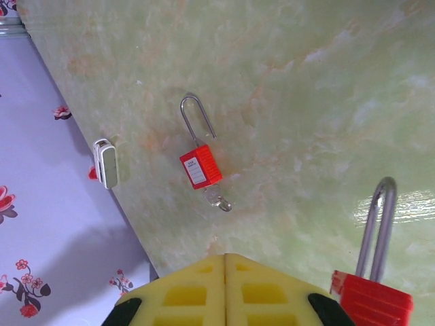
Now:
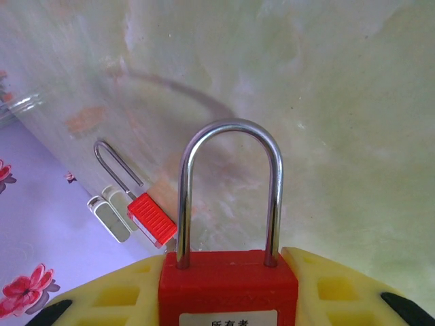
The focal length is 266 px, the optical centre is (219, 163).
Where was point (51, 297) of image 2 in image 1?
[5, 222]
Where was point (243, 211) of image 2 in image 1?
[313, 167]
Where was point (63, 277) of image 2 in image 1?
[23, 206]
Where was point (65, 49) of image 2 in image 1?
[235, 33]
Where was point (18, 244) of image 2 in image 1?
out of view
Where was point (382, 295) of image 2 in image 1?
on the gripper
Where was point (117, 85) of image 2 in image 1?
[270, 71]
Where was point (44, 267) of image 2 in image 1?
[6, 191]
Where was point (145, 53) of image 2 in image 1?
[317, 67]
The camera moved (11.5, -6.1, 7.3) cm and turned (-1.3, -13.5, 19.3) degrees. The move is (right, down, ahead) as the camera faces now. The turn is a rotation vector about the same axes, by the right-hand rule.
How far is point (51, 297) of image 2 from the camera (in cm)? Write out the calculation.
In image 1: (5, 222)
Lens distortion: small
Corrected for the turn = (5, 222) rotated by (1.3, 13.5, -19.3) degrees = (118, 257)
Disparity in x = 118 - 51 = 67 px
Pixels from centre = 118 - 219 = -101 px
Depth = (focal length * move right - pixels from centre * move ahead) / disparity = (266 * 11.5 - (-101) * 7.3) / 67 = (3059 - (-737.3)) / 67 = 3796.3 / 67 = 56.7 cm
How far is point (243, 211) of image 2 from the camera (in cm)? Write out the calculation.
In image 1: (313, 167)
Lens distortion: small
Corrected for the turn = (313, 167) rotated by (1.3, 13.5, -19.3) degrees = (385, 115)
Disparity in x = 385 - 243 = 142 px
Pixels from centre = 385 - 219 = 166 px
Depth = (focal length * move right - pixels from centre * move ahead) / disparity = (266 * 11.5 - 166 * 7.3) / 142 = (3059 - 1211.8) / 142 = 1847.2 / 142 = 13.0 cm
